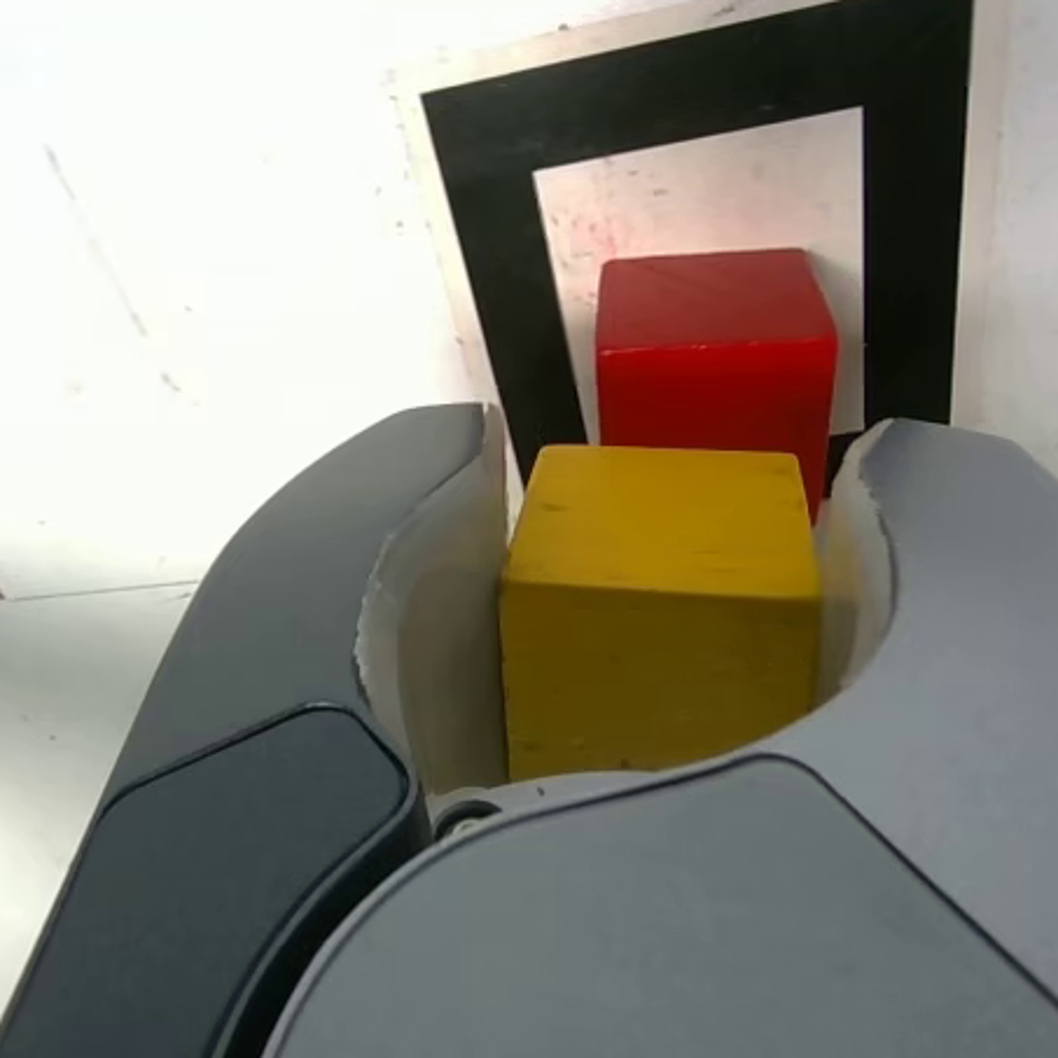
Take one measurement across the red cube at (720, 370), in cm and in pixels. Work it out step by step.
Physical size ≈ 4.0 cm
Opposite edges: (597, 361), (834, 380)
Apparent size = √((834 − 597)² + (380 − 361)²) = 238 px
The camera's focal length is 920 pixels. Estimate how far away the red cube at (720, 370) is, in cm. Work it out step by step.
Depth = focal length × physical size ÷ apparent size = 920 × 4.0 ÷ 238 = 15.5 cm
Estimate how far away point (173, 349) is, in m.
0.210
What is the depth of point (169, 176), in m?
0.186
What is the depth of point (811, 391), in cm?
15.5
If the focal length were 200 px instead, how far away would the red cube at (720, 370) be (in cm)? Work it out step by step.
Depth = focal length × physical size ÷ apparent size = 200 × 4.0 ÷ 238 = 3.4 cm
